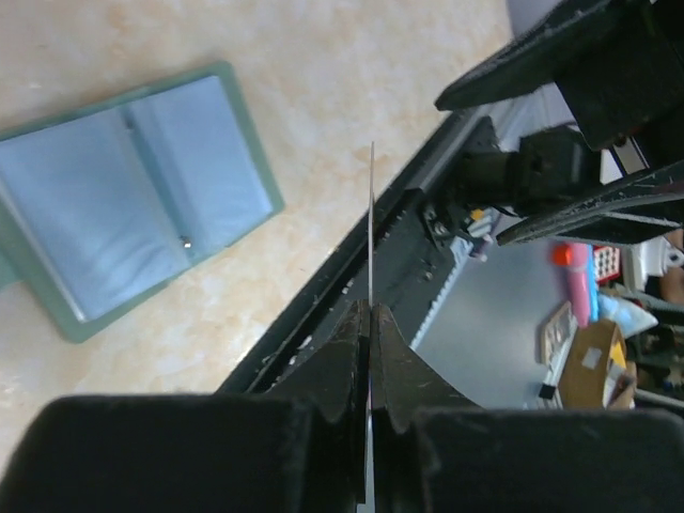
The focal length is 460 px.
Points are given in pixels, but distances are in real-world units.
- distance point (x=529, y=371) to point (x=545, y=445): 81 centimetres
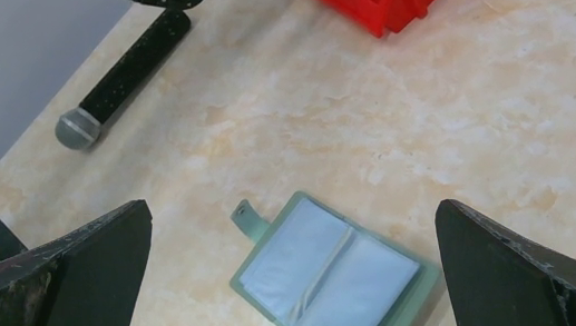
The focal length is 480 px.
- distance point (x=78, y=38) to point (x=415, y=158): 63 centimetres
